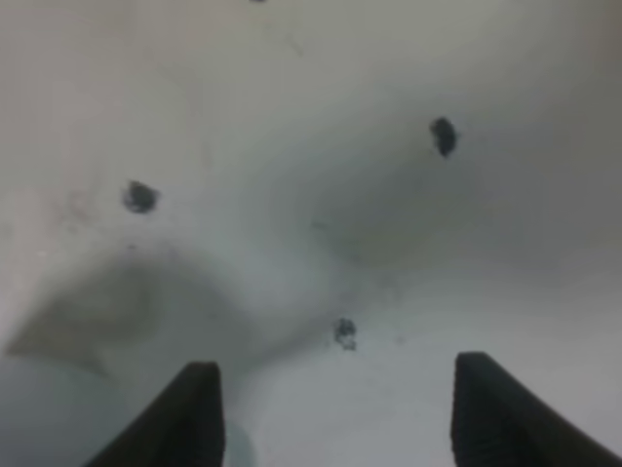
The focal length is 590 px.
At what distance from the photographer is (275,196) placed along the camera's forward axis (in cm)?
18.2

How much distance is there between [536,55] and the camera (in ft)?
0.591

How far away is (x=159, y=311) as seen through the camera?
185 millimetres

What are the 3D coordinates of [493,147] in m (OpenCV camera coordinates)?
(0.056, -0.026, 0.183)

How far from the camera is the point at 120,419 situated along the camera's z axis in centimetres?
18.8

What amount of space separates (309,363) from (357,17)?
0.107 metres

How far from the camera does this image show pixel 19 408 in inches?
7.35

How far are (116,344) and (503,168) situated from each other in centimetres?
13.1

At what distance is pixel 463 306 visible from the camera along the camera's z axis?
19.0cm

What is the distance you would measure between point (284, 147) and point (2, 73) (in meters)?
0.084

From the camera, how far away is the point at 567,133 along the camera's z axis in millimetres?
184

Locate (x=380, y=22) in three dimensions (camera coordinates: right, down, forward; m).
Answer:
(0.021, -0.062, 0.177)

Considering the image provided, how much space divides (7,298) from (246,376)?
7.6 cm

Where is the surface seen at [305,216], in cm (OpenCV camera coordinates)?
(-0.2, -0.5, 18.3)

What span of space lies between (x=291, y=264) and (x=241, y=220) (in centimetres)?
2.1

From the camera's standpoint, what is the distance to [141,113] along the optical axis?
0.177 m

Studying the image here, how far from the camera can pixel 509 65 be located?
180mm

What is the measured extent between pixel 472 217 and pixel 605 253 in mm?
45
